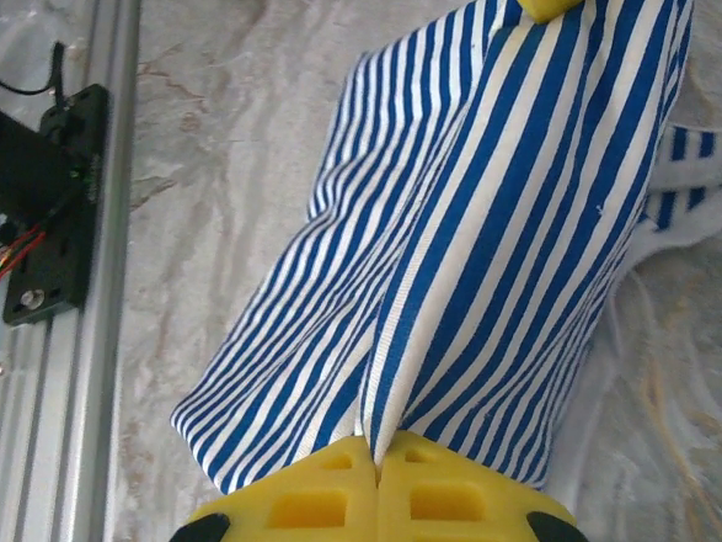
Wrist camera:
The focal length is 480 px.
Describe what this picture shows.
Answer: A yellow gripper holds a blue and white striped cloth over a grey marbled surface, with a metal rail and a black device on the left.
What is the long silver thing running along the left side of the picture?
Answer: A metal rail
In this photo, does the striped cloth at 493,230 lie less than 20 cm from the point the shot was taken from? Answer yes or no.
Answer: Yes.
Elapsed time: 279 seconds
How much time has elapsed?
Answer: 279 seconds have elapsed.
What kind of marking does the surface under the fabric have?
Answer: It has a marbled look with veins running through it.
